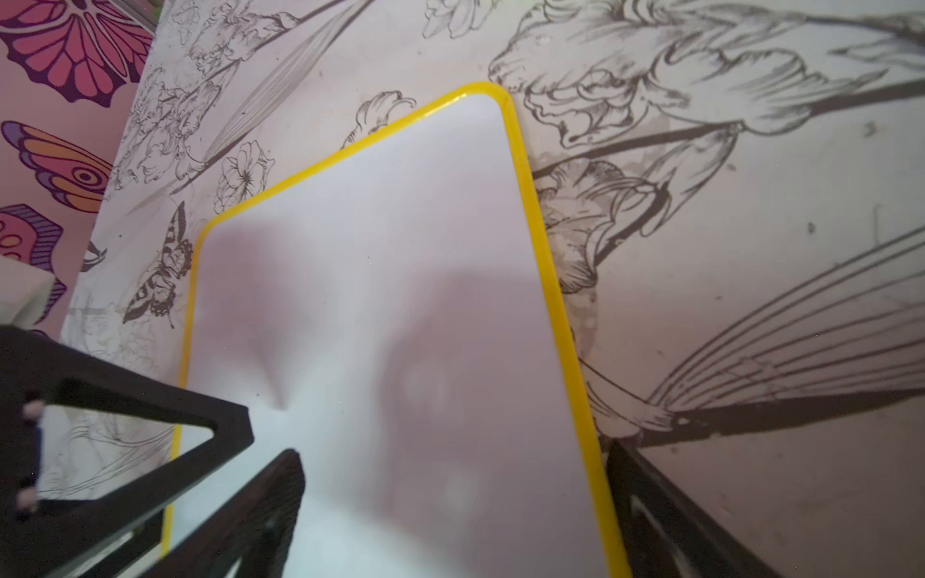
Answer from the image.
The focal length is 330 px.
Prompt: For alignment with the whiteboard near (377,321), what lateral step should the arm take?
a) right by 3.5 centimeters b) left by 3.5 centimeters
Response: b

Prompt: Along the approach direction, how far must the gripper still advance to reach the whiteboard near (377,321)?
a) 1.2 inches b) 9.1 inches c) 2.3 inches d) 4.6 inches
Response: c

